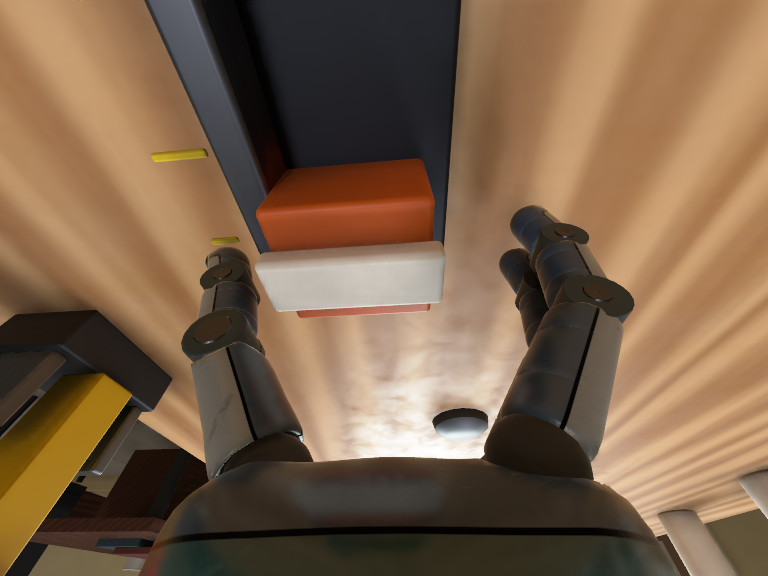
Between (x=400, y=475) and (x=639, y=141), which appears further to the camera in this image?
(x=639, y=141)

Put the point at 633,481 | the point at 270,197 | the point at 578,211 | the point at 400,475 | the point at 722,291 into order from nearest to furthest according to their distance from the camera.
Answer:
1. the point at 400,475
2. the point at 270,197
3. the point at 578,211
4. the point at 722,291
5. the point at 633,481

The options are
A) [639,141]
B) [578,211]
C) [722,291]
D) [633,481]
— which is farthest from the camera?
[633,481]

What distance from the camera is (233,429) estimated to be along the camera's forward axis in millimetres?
56

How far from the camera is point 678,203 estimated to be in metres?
0.138

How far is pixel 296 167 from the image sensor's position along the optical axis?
0.334 feet

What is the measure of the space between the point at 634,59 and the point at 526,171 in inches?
1.85

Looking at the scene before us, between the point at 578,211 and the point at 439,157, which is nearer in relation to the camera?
the point at 439,157

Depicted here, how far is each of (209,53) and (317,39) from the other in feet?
0.100

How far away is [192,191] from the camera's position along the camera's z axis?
5.31 inches

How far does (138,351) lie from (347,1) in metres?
0.261

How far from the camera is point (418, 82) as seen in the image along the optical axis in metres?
0.085

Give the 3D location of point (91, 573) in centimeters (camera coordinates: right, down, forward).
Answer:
(-287.8, 280.9, 276.2)

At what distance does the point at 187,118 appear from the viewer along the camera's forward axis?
11.4cm

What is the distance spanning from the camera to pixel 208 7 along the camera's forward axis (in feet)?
0.202

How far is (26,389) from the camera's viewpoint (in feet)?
0.509

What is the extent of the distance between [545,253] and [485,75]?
7.2 centimetres

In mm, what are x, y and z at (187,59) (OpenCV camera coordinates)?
(-45, -52, 64)

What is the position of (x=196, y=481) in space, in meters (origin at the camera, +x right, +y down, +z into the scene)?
(-1.433, 1.479, 2.145)

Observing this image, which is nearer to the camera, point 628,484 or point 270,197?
point 270,197

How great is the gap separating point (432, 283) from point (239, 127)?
0.067 meters

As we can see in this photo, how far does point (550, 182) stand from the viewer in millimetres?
131

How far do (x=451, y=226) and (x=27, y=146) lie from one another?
194 mm
